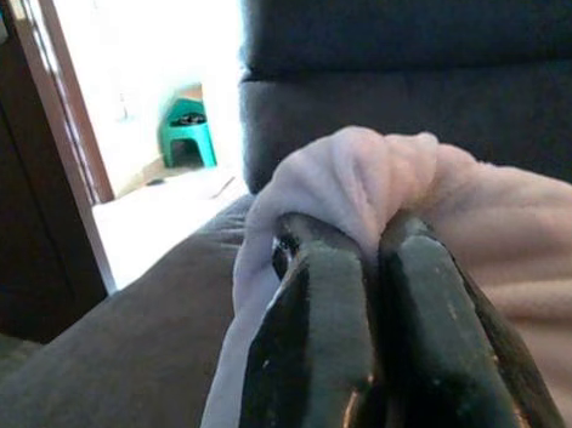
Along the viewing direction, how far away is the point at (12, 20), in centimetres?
About 96.0 centimetres.
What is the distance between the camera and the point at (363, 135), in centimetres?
The camera is 10.2 centimetres from the point at (363, 135).
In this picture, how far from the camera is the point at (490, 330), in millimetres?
Its depth is about 61 millimetres.
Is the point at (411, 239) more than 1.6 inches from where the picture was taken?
Yep.
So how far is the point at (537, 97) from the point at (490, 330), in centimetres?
Somewhere around 61.7 centimetres.
